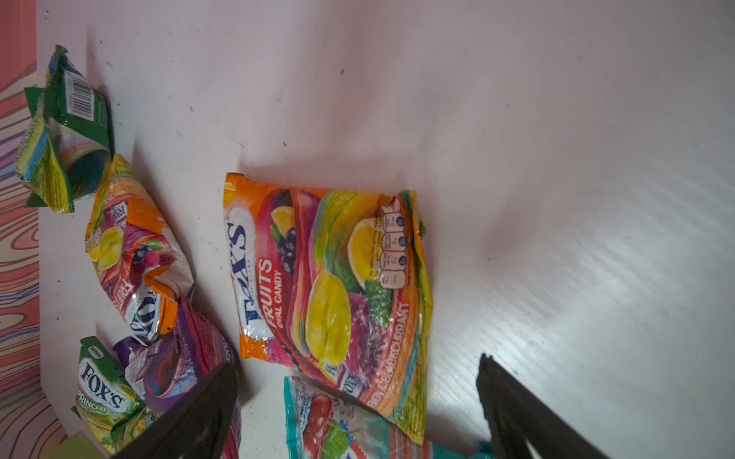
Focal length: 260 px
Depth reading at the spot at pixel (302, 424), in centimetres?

18.3 centimetres

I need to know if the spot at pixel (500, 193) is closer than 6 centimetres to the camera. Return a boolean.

false

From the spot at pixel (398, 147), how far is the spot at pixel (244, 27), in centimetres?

12.6 centimetres

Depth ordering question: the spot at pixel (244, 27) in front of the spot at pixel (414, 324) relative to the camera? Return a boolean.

false

